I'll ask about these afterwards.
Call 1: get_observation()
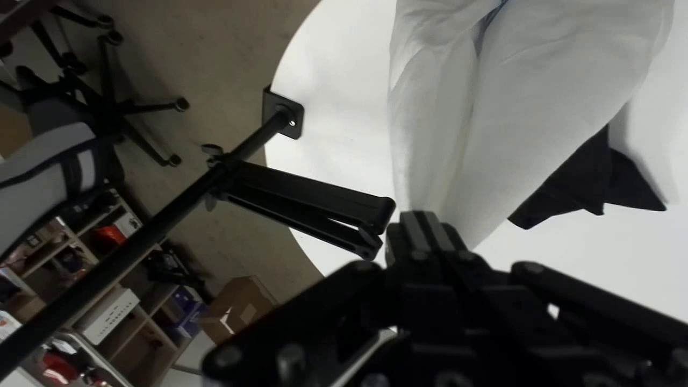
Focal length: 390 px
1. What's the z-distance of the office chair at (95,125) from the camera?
1.656 meters
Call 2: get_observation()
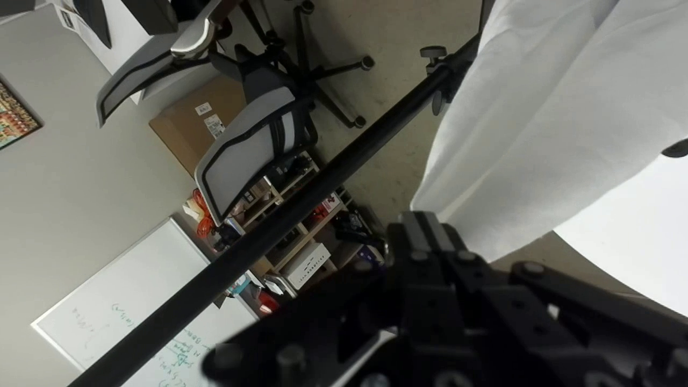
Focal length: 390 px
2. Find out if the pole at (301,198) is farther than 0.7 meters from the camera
no
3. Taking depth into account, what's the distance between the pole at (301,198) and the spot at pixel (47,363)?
2.307 meters
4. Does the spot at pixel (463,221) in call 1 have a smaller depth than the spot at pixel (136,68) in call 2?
yes
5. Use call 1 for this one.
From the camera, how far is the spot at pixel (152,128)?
2.411 meters
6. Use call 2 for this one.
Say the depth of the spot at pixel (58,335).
2.012 meters
